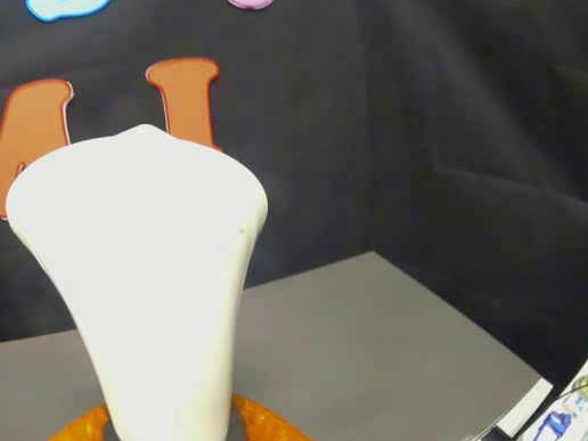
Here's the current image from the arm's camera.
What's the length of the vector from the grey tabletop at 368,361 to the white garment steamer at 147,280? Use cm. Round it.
approximately 33 cm
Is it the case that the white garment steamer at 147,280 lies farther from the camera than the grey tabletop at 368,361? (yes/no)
no
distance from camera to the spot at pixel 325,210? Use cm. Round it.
approximately 119 cm
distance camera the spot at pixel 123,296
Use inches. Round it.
approximately 4 in
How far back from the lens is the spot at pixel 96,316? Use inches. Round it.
approximately 4 in
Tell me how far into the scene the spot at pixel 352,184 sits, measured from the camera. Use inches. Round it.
approximately 48 in
